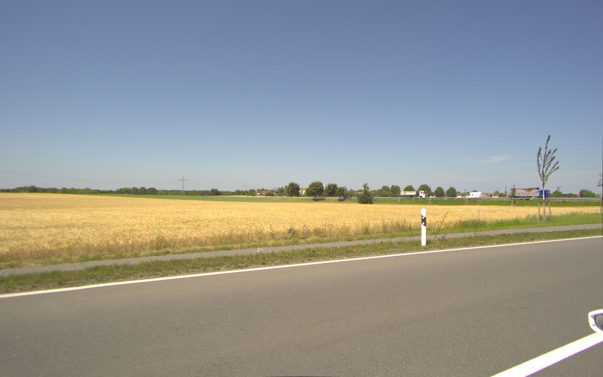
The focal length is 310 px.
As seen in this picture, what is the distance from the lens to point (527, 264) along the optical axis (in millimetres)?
6320

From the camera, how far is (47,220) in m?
19.0

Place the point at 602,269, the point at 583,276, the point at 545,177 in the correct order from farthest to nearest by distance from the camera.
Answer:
the point at 545,177, the point at 602,269, the point at 583,276

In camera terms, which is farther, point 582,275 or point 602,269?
point 602,269

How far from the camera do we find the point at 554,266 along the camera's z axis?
6.26 metres

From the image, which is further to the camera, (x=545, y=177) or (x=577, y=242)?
(x=545, y=177)

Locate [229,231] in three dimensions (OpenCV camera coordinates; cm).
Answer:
(-328, 172, 1361)

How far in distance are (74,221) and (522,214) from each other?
3181 cm

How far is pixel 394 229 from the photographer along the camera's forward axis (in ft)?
55.6

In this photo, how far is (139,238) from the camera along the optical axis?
12339 mm

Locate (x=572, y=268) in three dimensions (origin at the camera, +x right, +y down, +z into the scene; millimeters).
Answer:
(5340, 1493, 6159)

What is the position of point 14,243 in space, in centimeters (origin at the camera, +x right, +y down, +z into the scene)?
(-978, 171, 1047)

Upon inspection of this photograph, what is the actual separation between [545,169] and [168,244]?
2694 centimetres

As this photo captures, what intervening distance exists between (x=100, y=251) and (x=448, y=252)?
11.3m

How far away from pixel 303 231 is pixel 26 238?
422 inches

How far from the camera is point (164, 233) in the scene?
12970 millimetres

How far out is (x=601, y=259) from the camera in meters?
6.95

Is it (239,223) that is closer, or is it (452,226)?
(239,223)

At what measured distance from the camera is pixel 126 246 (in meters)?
12.1

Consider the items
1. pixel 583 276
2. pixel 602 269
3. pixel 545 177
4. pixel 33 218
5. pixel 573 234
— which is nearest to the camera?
pixel 583 276

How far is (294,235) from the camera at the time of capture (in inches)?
582

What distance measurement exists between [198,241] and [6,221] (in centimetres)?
1305

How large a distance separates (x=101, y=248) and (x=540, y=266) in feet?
44.1
